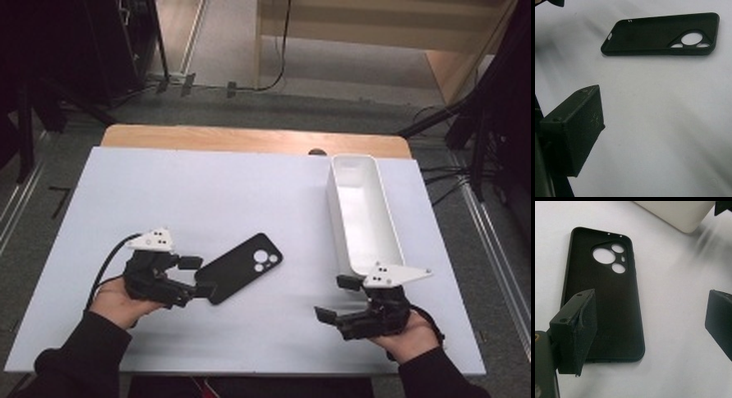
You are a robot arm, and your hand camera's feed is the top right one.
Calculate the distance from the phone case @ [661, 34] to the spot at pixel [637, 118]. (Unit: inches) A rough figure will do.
Best guess: 5 in.
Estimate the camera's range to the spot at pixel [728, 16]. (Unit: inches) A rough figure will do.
I'd say 9 in.
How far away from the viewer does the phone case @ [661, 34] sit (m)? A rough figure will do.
Depth: 0.26 m.
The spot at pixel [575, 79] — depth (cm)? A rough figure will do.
Depth: 27 cm.
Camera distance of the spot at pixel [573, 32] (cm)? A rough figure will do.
That's 36 cm.
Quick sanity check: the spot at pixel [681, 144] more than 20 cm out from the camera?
No.
